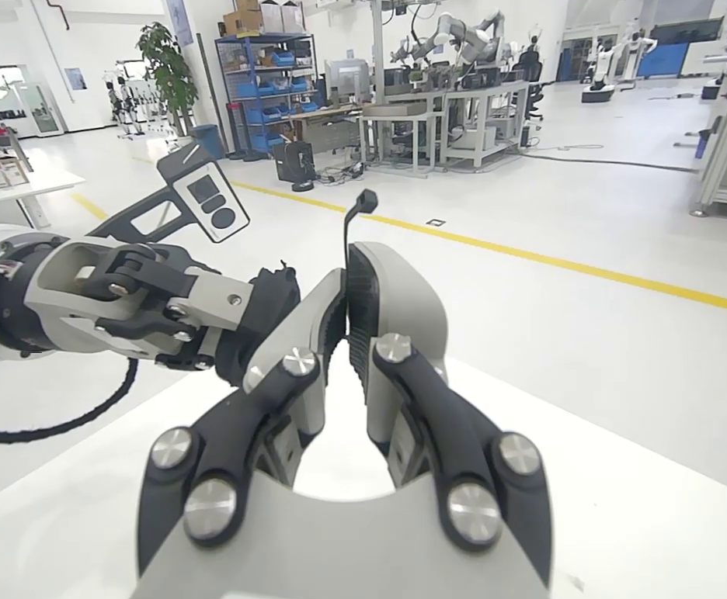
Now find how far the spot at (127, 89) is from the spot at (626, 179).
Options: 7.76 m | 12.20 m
7.76 m
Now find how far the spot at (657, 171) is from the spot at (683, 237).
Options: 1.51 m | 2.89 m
1.51 m
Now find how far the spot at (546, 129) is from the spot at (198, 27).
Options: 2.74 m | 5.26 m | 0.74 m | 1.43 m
5.26 m
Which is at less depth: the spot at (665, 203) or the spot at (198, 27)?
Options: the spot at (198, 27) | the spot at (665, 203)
the spot at (665, 203)
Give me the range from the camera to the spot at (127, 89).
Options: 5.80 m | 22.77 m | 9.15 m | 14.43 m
5.80 m
